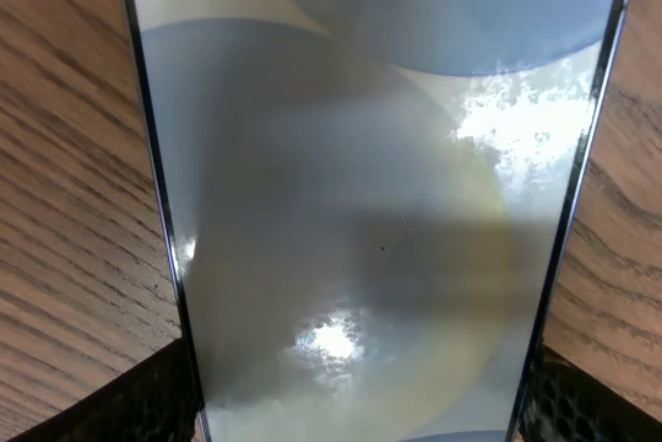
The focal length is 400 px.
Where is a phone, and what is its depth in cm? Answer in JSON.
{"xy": [369, 127], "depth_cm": 6.9}
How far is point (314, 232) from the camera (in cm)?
7.6
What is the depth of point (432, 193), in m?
0.073
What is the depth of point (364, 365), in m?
0.087
